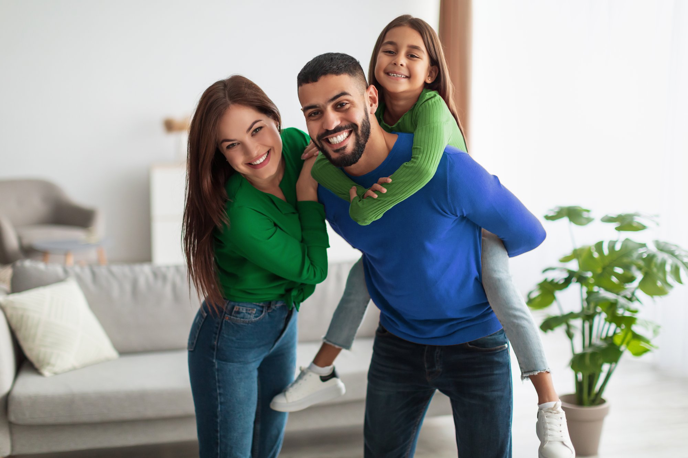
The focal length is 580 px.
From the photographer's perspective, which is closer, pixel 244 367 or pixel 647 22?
pixel 244 367

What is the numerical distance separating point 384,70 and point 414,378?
2.81 ft

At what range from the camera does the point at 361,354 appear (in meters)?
2.62

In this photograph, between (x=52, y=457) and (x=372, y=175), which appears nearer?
(x=372, y=175)

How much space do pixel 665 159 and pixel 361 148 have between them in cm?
272

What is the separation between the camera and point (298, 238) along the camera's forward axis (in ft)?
4.82

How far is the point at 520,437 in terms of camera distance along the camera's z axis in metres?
2.67

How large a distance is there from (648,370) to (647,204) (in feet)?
3.31

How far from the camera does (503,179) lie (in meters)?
5.19

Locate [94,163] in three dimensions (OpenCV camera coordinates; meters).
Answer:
(-2.71, -0.71, 6.26)

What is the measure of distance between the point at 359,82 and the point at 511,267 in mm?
3868

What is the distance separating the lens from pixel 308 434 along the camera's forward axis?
2.69m

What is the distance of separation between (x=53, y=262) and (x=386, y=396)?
484 cm

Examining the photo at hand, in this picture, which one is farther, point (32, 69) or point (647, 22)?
point (32, 69)

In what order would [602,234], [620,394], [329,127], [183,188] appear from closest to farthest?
[329,127] → [620,394] → [602,234] → [183,188]

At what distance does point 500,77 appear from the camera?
16.7 ft

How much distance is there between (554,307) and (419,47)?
3.43 metres

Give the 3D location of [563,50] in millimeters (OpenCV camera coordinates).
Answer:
(1606, -1308, 4227)

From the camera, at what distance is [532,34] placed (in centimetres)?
456

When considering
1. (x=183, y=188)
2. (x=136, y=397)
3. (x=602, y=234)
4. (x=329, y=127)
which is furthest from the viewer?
(x=183, y=188)

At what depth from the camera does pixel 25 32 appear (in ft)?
19.8

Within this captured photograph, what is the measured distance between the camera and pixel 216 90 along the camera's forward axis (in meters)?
1.38

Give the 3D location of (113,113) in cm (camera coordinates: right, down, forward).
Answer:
(-250, -125, 626)
